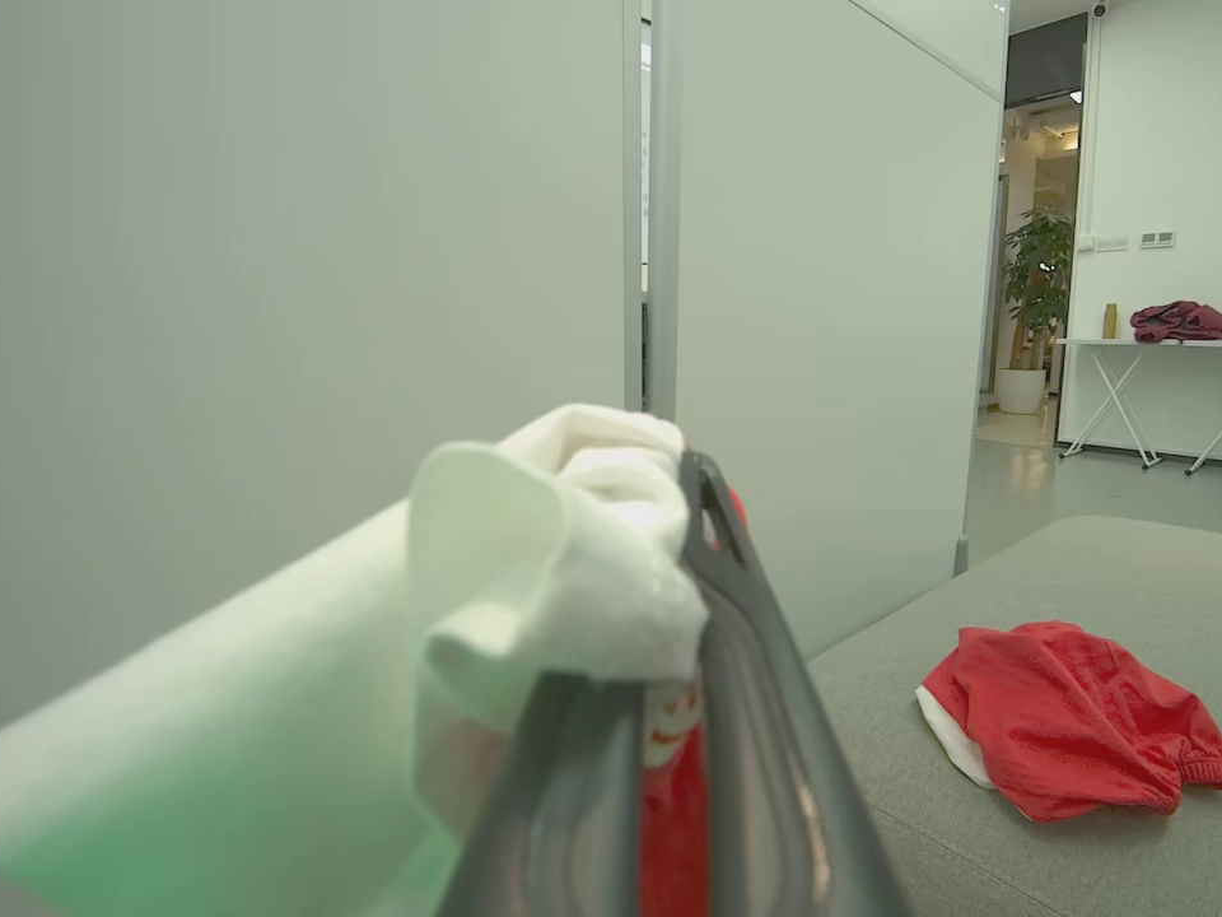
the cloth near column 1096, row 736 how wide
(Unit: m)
0.19 meters

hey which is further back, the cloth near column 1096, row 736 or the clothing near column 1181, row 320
the clothing

